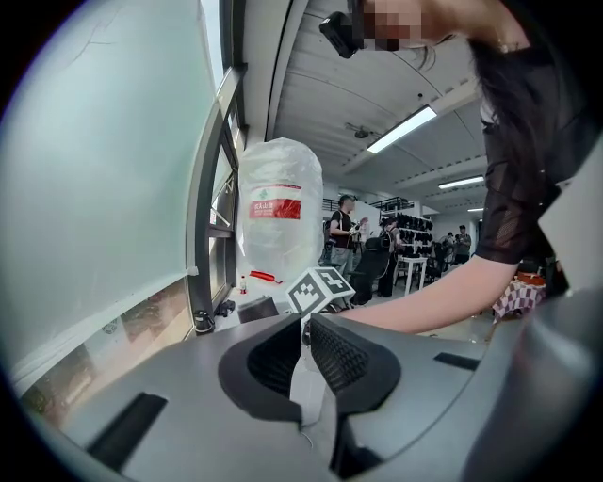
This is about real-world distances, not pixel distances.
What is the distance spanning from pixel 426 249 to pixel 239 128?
17.616ft

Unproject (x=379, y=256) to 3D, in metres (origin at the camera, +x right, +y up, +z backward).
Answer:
(0.911, -0.169, -1.591)

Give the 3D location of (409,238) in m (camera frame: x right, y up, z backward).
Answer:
(2.866, 0.106, -3.340)

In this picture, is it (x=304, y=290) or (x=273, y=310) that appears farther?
(x=273, y=310)

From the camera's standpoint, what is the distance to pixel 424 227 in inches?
139.49

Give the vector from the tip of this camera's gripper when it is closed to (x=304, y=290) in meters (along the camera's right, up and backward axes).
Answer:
(-0.006, -0.021, -0.104)

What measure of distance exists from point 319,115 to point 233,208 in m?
1.82

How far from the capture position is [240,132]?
157.5 cm

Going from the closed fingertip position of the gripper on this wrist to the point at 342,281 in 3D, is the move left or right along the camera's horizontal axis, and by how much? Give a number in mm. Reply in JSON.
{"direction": "right", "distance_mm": 59}

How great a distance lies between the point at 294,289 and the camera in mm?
226

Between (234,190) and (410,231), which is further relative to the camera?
(410,231)

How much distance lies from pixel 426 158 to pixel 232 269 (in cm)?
400.2

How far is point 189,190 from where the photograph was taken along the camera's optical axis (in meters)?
0.68

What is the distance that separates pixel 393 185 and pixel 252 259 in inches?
178.70

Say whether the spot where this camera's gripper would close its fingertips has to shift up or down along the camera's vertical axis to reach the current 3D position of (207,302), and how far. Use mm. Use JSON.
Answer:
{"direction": "down", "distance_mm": 322}

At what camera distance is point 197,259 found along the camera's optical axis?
719 millimetres

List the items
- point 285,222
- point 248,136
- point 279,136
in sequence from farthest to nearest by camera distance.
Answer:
point 279,136 → point 248,136 → point 285,222

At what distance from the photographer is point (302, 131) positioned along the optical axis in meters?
2.05

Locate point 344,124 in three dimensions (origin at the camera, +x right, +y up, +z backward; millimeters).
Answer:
(642, 1854, -1813)

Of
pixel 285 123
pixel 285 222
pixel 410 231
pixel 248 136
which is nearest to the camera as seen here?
pixel 285 222

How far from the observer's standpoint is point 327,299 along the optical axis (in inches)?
7.37

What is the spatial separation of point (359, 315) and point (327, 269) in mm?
96

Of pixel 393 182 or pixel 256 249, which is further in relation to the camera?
pixel 393 182

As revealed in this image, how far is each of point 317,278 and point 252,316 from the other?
0.18m

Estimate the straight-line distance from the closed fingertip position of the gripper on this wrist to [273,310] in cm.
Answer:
21.7

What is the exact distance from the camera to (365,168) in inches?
119.94

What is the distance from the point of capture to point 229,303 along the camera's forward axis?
1136 mm
